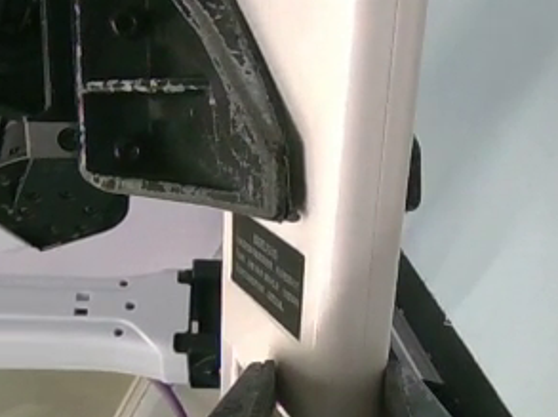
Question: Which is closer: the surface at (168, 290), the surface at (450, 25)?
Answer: The surface at (168, 290)

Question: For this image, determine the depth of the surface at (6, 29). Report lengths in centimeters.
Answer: 26.5 cm

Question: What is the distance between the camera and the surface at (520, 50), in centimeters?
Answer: 51.9 cm

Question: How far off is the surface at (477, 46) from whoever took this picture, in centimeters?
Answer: 56.4 cm

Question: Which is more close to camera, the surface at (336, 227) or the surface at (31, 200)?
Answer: The surface at (336, 227)

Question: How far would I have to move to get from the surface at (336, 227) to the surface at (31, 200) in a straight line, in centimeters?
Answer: 21.7 cm

